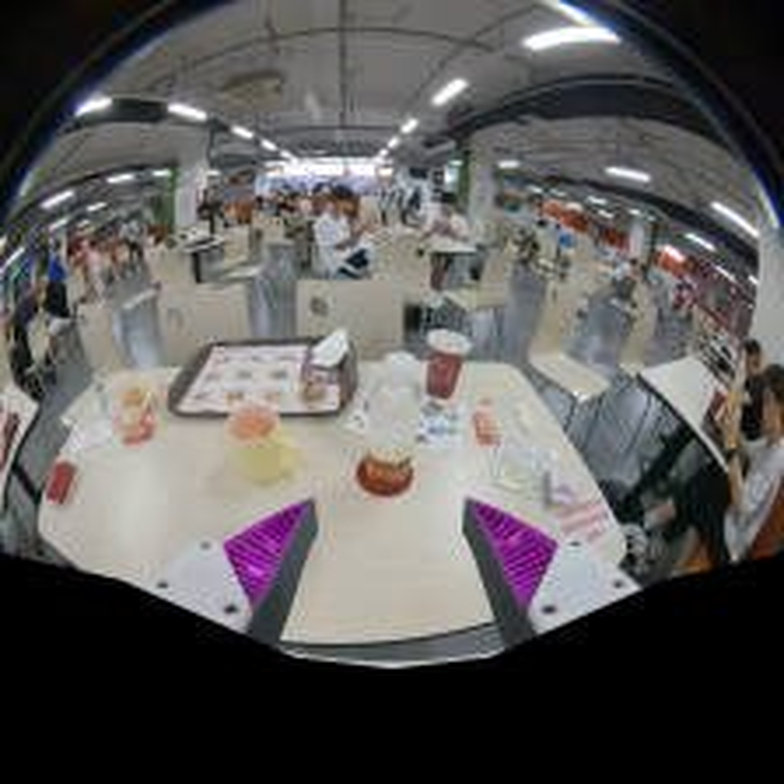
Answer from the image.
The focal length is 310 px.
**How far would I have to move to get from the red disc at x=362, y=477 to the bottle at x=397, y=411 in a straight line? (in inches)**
6 in.

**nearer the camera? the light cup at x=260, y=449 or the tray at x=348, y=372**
The light cup.

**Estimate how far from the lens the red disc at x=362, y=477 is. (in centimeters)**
46 cm.

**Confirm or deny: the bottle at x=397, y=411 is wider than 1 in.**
Yes.

